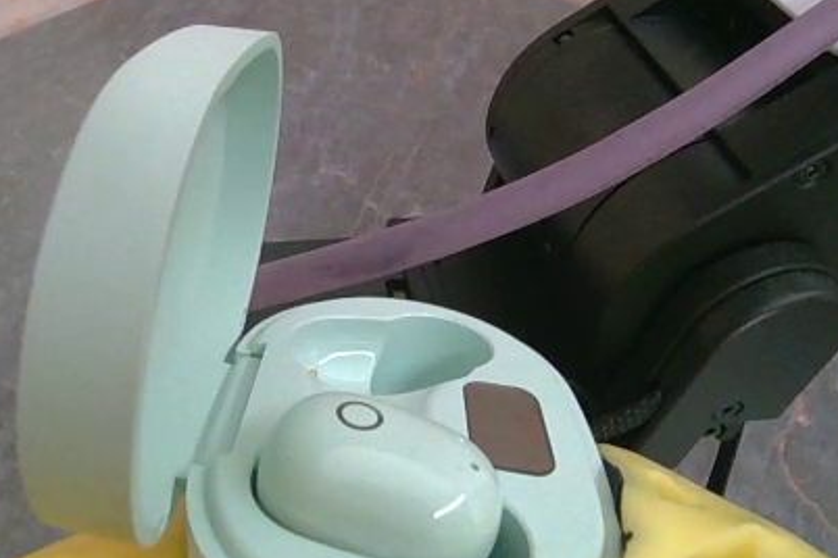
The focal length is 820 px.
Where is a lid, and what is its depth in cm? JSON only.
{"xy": [155, 230], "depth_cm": 6.6}
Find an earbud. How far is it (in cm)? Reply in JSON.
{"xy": [359, 475], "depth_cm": 7.1}
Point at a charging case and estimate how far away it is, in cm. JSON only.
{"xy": [151, 407], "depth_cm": 7.2}
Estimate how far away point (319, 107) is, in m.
0.623
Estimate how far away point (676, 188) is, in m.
0.145
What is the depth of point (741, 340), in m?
0.141
